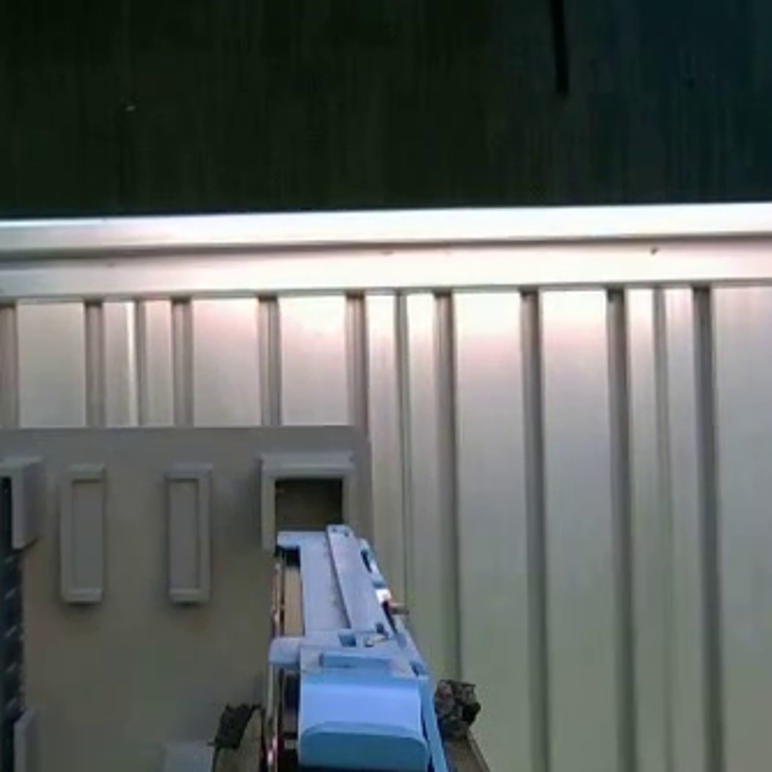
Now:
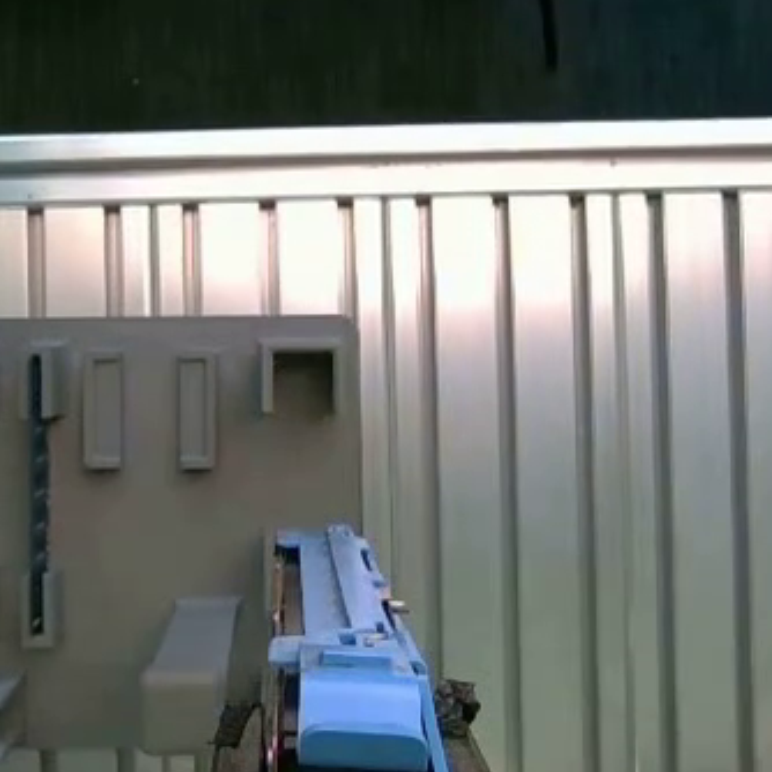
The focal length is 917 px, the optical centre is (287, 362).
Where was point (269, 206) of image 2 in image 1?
[269, 301]
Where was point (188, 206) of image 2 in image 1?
[178, 301]
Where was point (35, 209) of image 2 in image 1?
[7, 304]
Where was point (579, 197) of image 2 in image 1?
[617, 290]
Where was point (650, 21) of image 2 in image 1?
[666, 45]
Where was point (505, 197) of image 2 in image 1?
[534, 290]
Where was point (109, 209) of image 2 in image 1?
[90, 304]
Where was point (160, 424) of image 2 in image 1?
[147, 549]
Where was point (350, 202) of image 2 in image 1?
[361, 296]
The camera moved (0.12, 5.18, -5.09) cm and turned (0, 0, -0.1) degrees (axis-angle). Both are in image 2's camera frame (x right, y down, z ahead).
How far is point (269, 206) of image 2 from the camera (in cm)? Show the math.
In image 1: (269, 301)
Lens distortion: small
Corrected for the turn = (269, 301) rotated by (0, 0, 0.1) degrees = (269, 301)
Disparity in y = 301 - 206 = 95 px
Pixels from centre = 301 - 362 = -61 px
Depth = (focal length × move down - pixels from centre × move ahead) / disparity = (917 × 5.18 - (-61) × (-5.09)) / 95 = (4750.06 - 310.49) / 95 = 4439.57 / 95 = 46.7 cm
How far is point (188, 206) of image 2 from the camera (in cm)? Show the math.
In image 1: (178, 301)
Lens distortion: small
Corrected for the turn = (178, 301) rotated by (0, 0, 0.1) degrees = (178, 301)
Disparity in y = 301 - 206 = 95 px
Pixels from centre = 301 - 362 = -61 px
Depth = (focal length × move down - pixels from centre × move ahead) / disparity = (917 × 5.18 - (-61) × (-5.09)) / 95 = (4750.06 - 310.49) / 95 = 4439.57 / 95 = 46.7 cm
